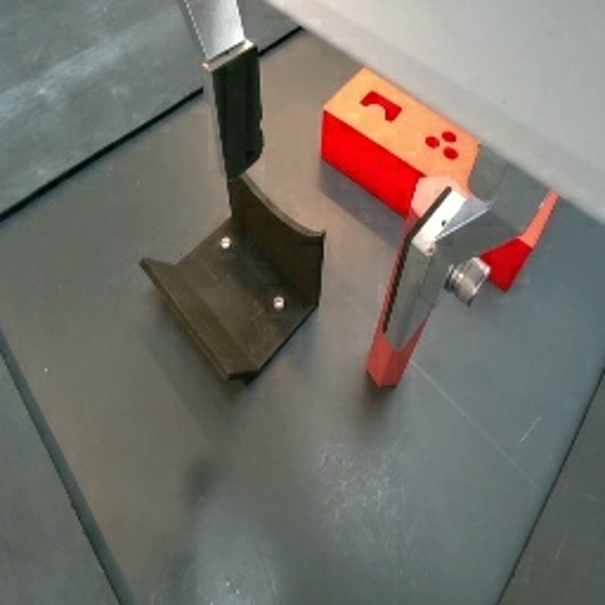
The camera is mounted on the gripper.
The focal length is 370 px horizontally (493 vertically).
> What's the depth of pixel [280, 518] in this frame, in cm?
Somewhere near 26.5 cm.
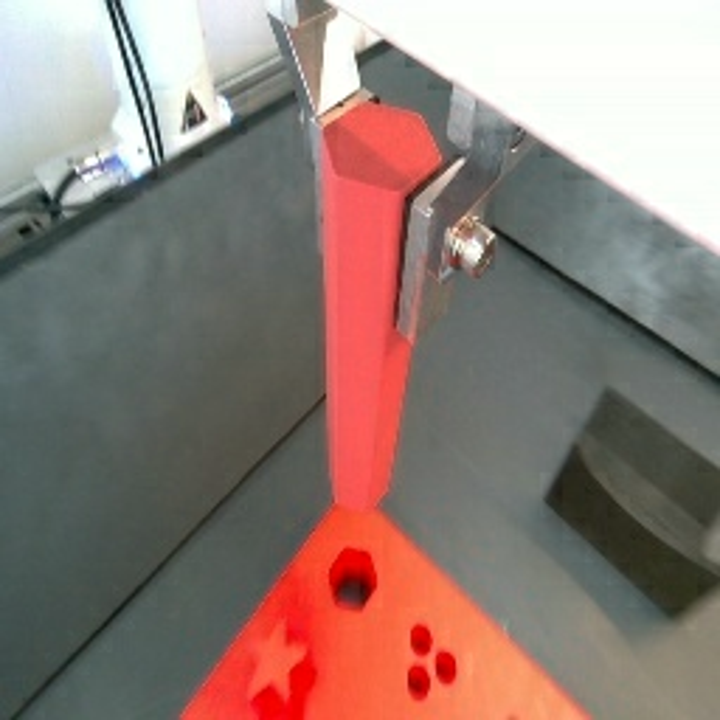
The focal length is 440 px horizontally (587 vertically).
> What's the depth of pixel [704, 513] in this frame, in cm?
Somewhere near 38.6 cm.
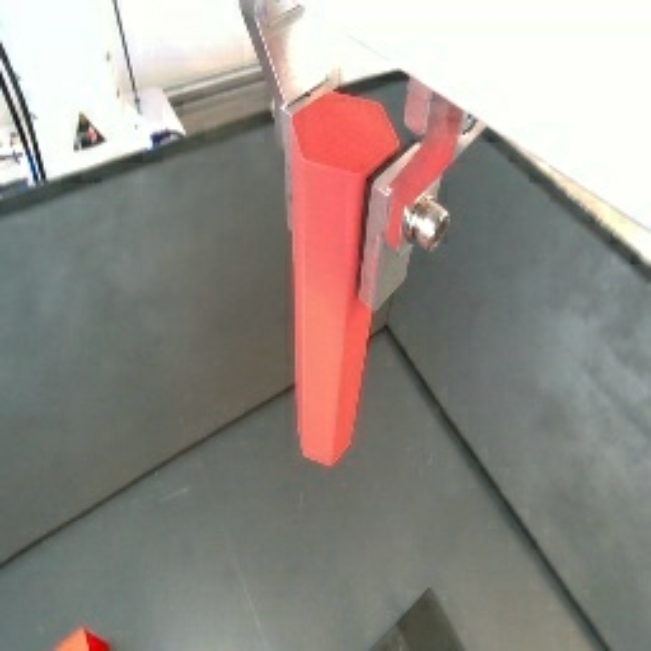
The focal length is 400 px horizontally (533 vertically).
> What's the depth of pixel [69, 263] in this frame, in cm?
Somewhere near 34.9 cm.
